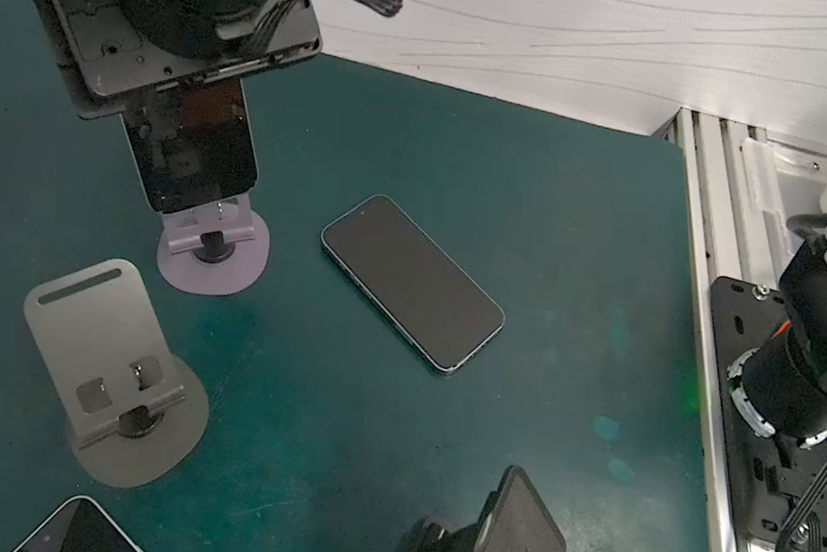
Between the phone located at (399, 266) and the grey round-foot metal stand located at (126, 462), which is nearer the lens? The grey round-foot metal stand
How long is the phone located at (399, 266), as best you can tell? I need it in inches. ~5.8 in
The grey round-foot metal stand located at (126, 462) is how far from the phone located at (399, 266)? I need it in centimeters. ~22.7 cm
